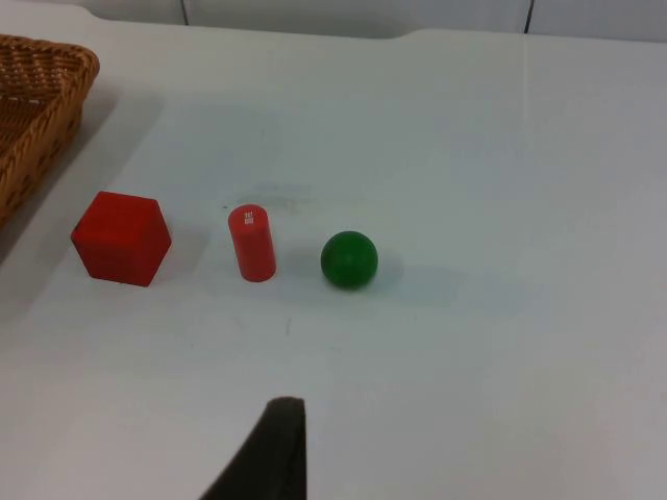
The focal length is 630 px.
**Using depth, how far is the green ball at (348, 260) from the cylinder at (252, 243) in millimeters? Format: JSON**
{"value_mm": 71}

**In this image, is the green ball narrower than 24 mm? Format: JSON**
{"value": false}

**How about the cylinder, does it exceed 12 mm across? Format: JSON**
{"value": true}

